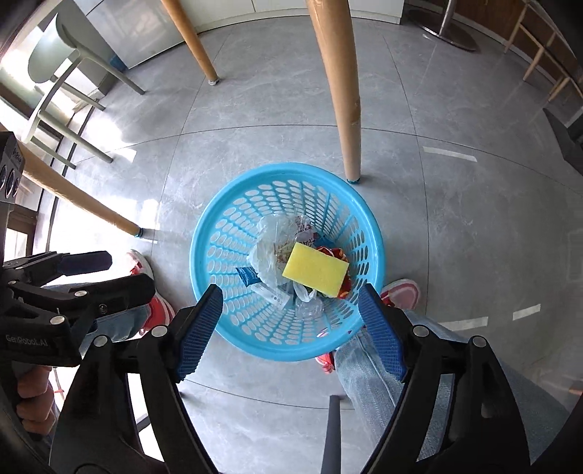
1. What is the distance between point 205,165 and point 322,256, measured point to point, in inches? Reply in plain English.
I get 19.2 inches.
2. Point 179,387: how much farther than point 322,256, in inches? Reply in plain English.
6.0 inches.
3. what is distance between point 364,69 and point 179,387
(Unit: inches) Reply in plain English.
~49.5 inches
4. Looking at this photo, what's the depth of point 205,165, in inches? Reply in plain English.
Maybe 24.9 inches.
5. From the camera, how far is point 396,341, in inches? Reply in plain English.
Approximately 2.8 inches.
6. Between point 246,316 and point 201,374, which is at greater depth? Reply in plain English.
Point 201,374.
